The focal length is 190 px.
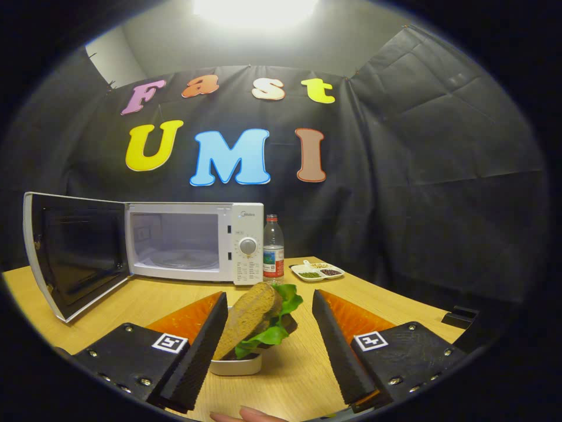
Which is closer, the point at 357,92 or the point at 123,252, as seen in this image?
the point at 123,252

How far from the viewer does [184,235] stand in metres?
0.47

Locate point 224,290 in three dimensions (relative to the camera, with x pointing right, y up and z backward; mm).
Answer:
(-139, -227, -426)

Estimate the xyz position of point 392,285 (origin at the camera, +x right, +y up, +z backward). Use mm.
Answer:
(504, -370, -692)

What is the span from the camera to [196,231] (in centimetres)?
47.1

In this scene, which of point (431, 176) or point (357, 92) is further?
point (357, 92)

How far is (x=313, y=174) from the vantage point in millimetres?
862

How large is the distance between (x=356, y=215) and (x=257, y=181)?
49.3cm

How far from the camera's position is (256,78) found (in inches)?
35.08

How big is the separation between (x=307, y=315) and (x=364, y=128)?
1.02m

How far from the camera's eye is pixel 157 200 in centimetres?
71.7

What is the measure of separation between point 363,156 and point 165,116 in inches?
41.70

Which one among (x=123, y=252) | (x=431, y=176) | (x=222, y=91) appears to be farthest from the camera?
(x=222, y=91)

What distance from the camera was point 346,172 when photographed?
0.89m

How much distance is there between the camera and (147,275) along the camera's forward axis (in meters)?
0.41

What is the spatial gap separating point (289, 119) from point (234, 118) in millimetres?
270

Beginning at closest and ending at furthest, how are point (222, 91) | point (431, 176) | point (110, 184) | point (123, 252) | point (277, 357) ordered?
point (277, 357) < point (123, 252) < point (431, 176) < point (110, 184) < point (222, 91)

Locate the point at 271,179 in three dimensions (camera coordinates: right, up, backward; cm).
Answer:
(-3.8, 15.7, -81.2)

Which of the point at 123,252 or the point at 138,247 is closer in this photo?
the point at 123,252

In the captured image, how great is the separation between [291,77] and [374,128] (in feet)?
2.09

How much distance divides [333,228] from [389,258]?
1.021ft

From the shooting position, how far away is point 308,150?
859 millimetres

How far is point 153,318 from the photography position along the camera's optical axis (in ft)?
0.76
